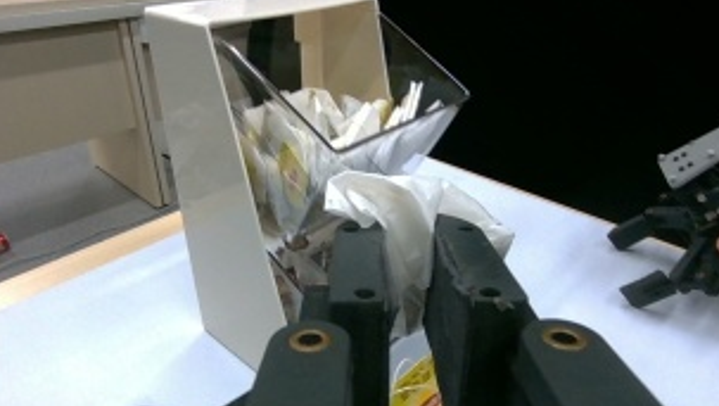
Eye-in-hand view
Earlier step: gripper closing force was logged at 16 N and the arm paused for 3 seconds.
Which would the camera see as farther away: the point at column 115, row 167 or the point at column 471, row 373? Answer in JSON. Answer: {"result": "point at column 115, row 167"}
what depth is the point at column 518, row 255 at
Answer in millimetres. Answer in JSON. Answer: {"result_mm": 528}
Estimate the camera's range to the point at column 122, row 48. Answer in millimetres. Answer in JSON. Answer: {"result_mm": 1611}
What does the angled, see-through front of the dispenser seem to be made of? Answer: It seems to be made of clear plastic.
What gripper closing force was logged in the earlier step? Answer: 16 N
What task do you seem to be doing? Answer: Handling packets at a dispenser
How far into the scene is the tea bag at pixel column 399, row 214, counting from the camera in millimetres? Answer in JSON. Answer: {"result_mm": 108}
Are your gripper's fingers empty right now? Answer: No, they are holding something white and crinkled.
